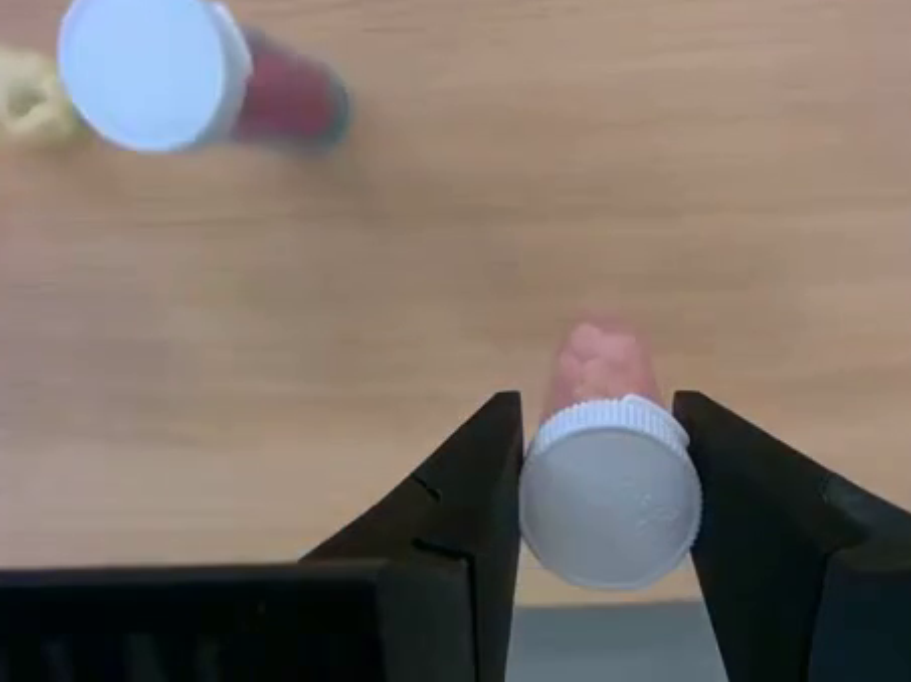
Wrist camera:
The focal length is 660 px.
**I need to line up with the pink bottle at [606, 485]. How far sideways, in centimeters? Use a full sentence.**
Compared with the fingertips, the pink bottle at [606, 485] sits off to the side by 0.3 centimetres left.

